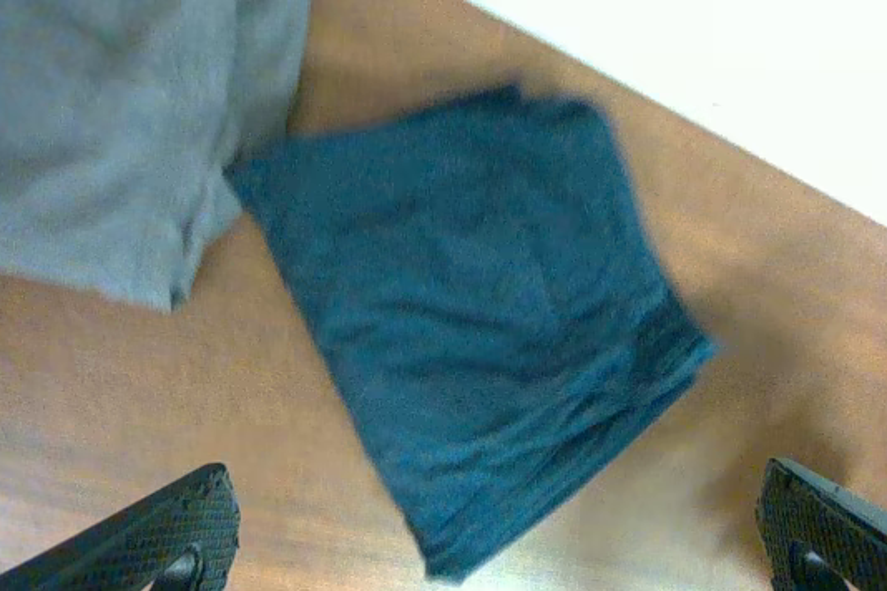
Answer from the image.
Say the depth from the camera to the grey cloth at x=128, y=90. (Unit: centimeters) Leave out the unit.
32.3
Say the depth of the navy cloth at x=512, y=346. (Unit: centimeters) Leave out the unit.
42.2
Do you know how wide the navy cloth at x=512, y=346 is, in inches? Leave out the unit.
10.7
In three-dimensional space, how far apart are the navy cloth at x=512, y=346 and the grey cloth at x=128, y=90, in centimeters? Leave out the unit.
30.2
